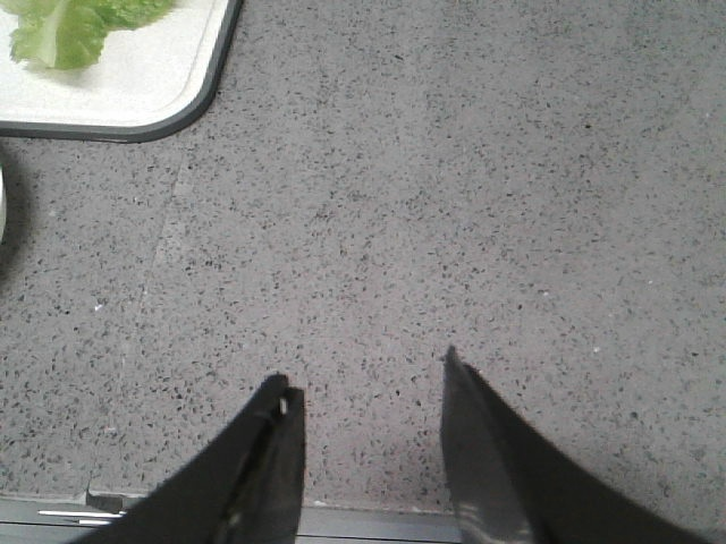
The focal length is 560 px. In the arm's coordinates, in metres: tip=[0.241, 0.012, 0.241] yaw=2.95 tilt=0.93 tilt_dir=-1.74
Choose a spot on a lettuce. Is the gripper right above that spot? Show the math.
Lettuce: at (59, 34)
Where the gripper would land: (383, 514)
Error right in the image ≈ -0.187 m
Error up in the image ≈ 0.263 m
Image right, in the arm's axes = (cos(yaw), sin(yaw)) = (cos(2.95), sin(2.95)) = (-0.982, 0.190)
Image up, in the arm's axes = (-sin(yaw), cos(yaw)) = (-0.190, -0.982)
Move = error right × image right + error up × image up = -0.187 × (-0.982, 0.190) + 0.263 × (-0.190, -0.982) = (0.134, -0.294) m
New position = tip + move = (0.241, 0.012) + (0.134, -0.294) = (0.375, -0.282) m
Length of the move = √(0.134² + (-0.294)²) = 0.323 m
Lined up (within 0.02 m)? 0.323 ≥ 0.02, so no
